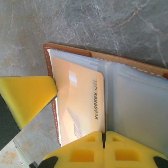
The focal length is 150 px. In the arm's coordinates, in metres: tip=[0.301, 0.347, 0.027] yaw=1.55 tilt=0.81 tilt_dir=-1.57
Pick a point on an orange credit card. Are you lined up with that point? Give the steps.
Orange credit card: pixel (79, 101)
Spot straight below the gripper: (114, 131)
Error right in the image ≈ -0.024 m
Error up in the image ≈ 0.015 m
Image right, in the arm's axes = (cos(yaw), sin(yaw)) = (cos(1.55), sin(1.55)) = (0.021, 1.000)
Image up, in the arm's axes = (-sin(yaw), cos(yaw)) = (-1.000, 0.021)
Move = error right · image right + error up · image up = -0.024 · (0.021, 1.000) + 0.015 · (-1.000, 0.021) = (-0.016, -0.024) m
Goal = tip + move = (0.301, 0.347) + (-0.016, -0.024) = (0.285, 0.323) m
Length of the move = √((-0.016)² + (-0.024)²) = 0.029 m
Lined up (within 0.02 m)? 0.029 ≥ 0.02, so no
